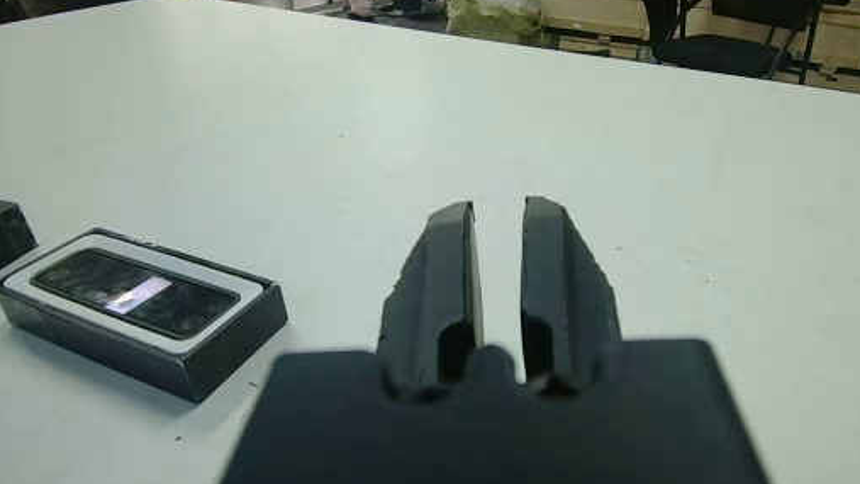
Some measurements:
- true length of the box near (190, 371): 0.11 meters
